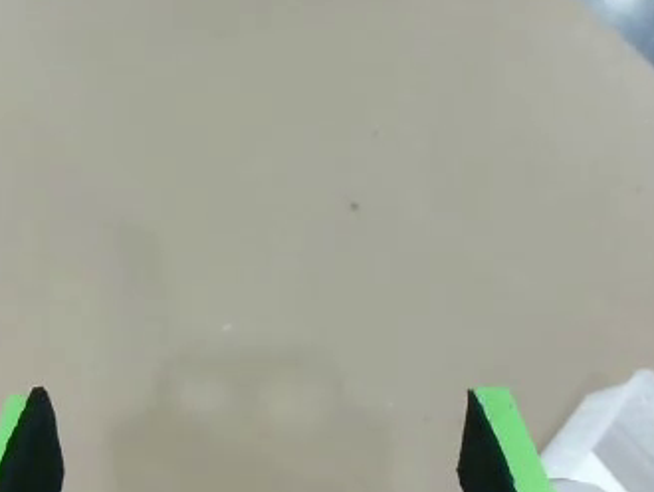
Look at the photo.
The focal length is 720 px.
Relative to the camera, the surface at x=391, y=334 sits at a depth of 17.6 inches.
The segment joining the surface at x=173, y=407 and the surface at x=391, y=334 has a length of 5.6 inches.
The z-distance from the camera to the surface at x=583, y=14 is 20.5 inches.
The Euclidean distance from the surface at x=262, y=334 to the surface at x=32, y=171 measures 7.2 inches.
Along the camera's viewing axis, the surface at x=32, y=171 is 17.3 inches out.
